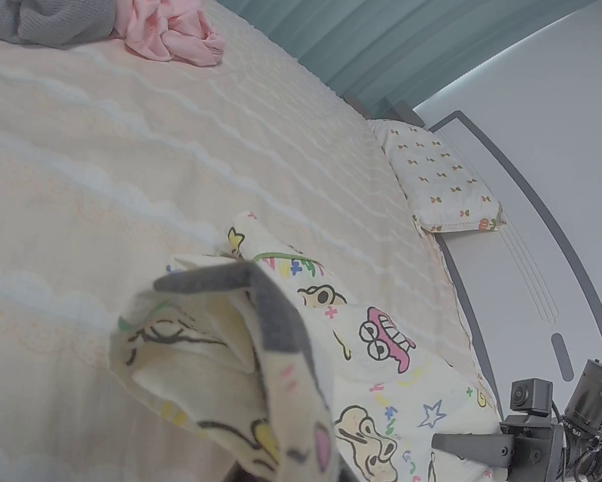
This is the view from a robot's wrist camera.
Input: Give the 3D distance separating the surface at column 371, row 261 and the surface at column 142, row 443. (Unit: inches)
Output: 13.3 in.
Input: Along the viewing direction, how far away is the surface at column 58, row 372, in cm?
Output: 7.3 cm.
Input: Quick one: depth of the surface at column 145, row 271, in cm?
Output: 13.2 cm.
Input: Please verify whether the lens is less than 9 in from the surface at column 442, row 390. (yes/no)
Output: Yes.
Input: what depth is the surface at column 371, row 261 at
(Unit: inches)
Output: 14.2 in.
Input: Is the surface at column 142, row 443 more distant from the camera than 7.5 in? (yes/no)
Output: No.
